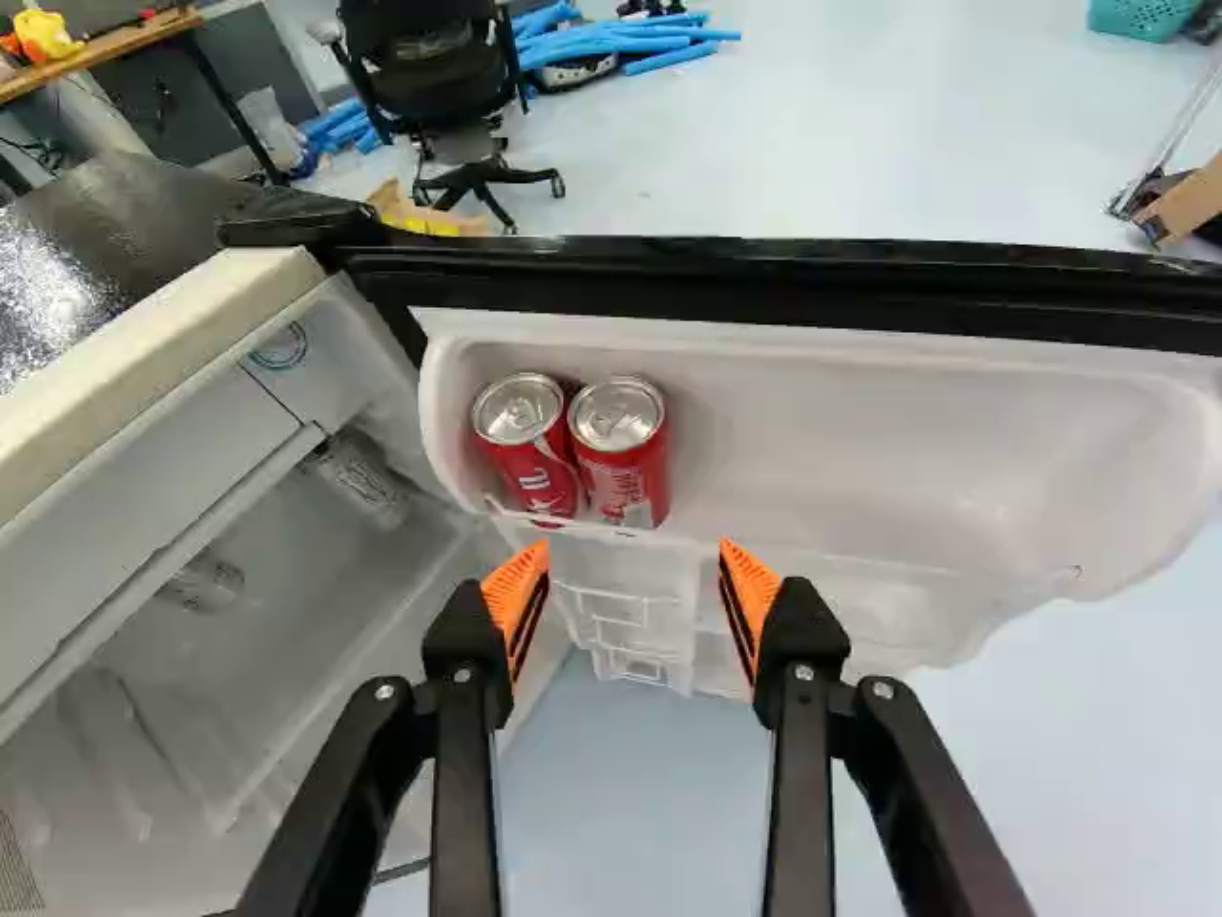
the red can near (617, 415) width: 2.0 inches
